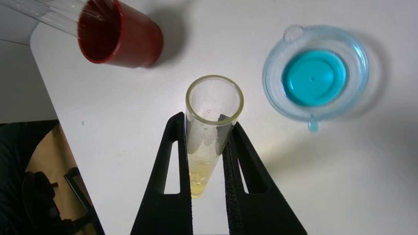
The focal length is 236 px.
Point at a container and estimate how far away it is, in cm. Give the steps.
Location: (359, 62)
Edge pixels: (271, 50), (360, 96)
Span in pixels = √((360 - 271)² + (96 - 50)²) = 100 px
Real span ≈ 10.2 cm
Depth = focal length × real span / span in pixels = 236 × 10.2 / 100 = 24.1 cm
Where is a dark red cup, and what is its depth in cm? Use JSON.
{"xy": [127, 33], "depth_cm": 27.2}
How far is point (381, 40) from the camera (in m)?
0.226
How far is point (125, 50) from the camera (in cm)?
28.3
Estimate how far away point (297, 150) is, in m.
0.270
